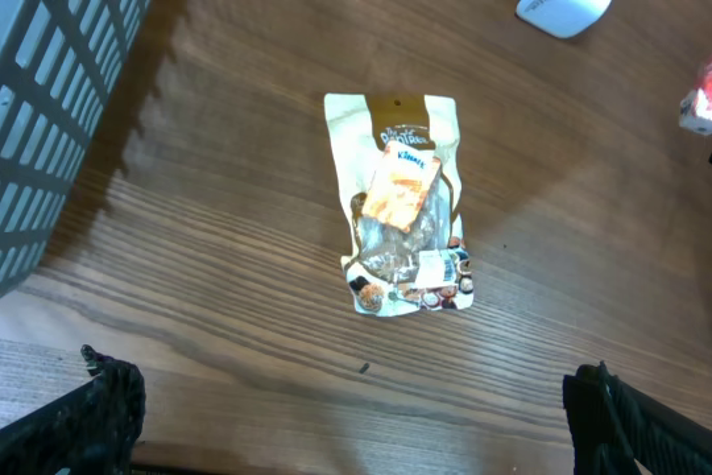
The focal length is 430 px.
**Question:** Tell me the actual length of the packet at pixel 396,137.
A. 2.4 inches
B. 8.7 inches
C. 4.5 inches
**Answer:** B. 8.7 inches

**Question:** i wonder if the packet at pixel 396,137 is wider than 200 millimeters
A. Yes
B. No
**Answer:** B. No

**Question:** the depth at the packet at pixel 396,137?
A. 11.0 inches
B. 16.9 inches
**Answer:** B. 16.9 inches

